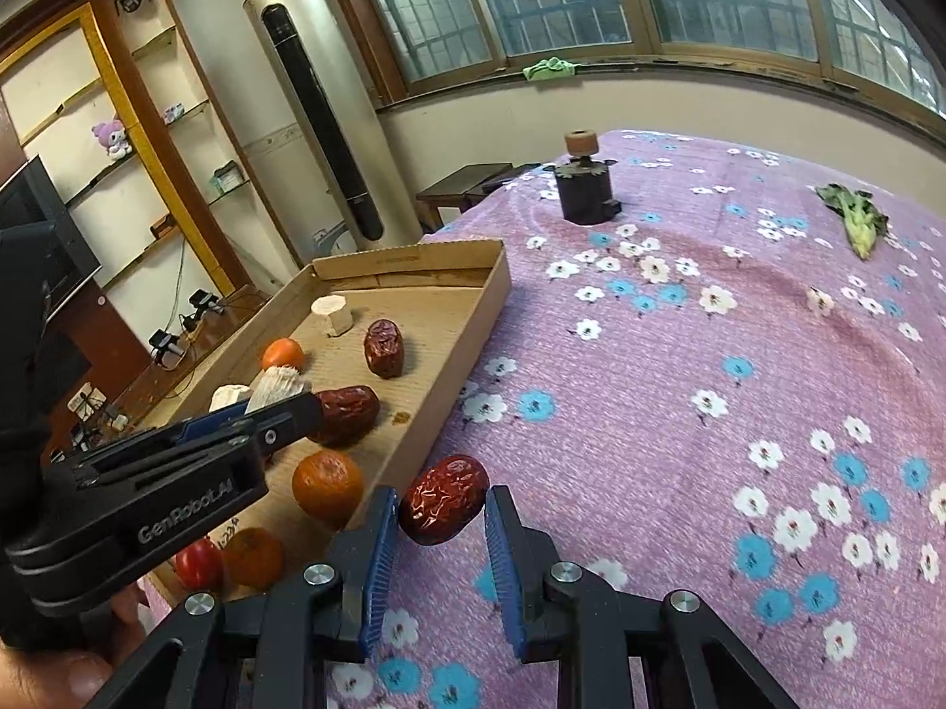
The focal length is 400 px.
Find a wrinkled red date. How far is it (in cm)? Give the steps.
Location: (444, 499)
Endpoints: (407, 535), (481, 464)
Apparent size = sqrt((481 - 407)**2 + (535 - 464)**2) = 103 px
Actual size ~ 3.2 cm
Distance from the camera = focal length * actual size / apparent size = 400 * 3.2 / 103 = 12.4 cm
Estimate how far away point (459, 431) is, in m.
0.23
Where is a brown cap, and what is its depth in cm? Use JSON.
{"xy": [582, 142], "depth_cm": 31.2}
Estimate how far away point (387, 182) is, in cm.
177.3
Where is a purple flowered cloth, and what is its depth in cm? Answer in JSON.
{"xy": [706, 396], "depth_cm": 18.9}
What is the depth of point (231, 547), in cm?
17.1
